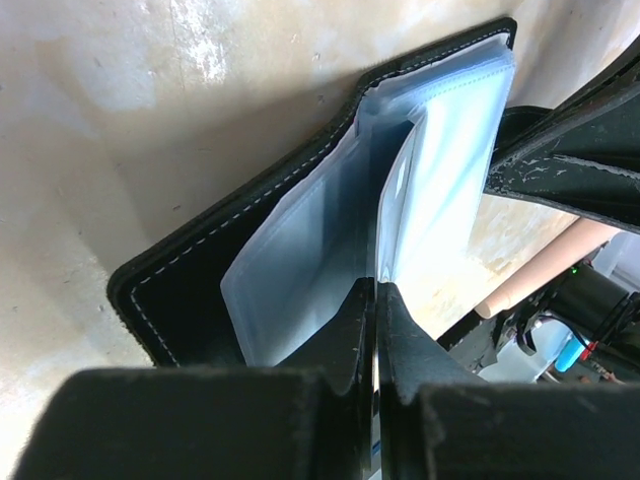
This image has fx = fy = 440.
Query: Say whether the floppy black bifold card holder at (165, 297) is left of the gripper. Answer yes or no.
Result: yes
